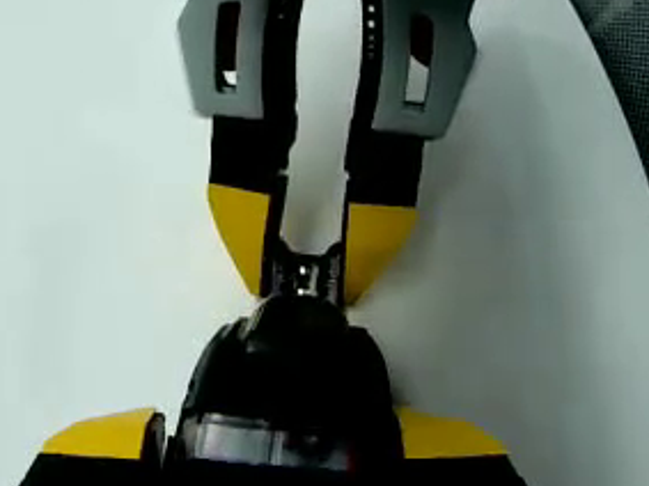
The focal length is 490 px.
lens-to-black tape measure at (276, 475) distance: 76 millimetres
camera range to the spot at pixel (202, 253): 194 millimetres
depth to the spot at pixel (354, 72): 239 millimetres
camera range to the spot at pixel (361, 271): 166 millimetres
